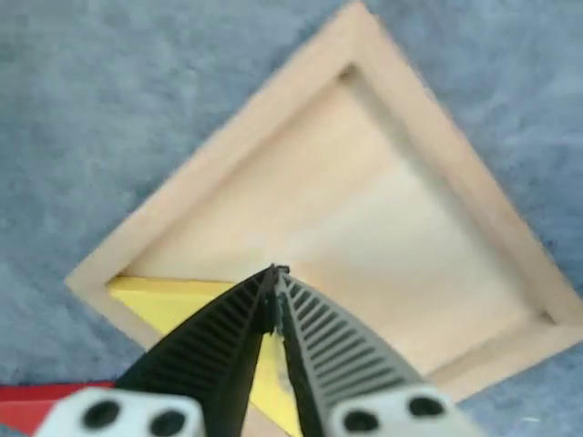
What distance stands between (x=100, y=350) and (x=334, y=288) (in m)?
0.092

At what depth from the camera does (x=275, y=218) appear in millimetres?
125

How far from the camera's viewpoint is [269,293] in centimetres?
11.6

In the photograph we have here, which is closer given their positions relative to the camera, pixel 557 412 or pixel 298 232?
pixel 298 232

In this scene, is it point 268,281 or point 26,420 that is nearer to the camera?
point 268,281

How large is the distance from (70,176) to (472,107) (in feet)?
0.386

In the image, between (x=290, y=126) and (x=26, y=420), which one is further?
(x=26, y=420)

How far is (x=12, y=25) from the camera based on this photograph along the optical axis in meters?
0.109

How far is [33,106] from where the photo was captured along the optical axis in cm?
11.8

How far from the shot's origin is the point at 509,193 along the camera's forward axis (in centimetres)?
12.0

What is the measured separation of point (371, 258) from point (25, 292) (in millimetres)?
121

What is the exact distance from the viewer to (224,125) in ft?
0.379

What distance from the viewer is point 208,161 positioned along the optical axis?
0.388ft

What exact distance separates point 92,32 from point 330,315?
0.096 meters

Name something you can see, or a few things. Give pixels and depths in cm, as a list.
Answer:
- wooden tray [364, 209]: 12.2 cm

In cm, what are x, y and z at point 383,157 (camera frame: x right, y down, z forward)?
(2.6, -1.7, 11.5)

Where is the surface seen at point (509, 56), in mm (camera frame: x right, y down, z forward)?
(55, -41, 105)

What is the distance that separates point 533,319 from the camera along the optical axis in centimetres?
13.5
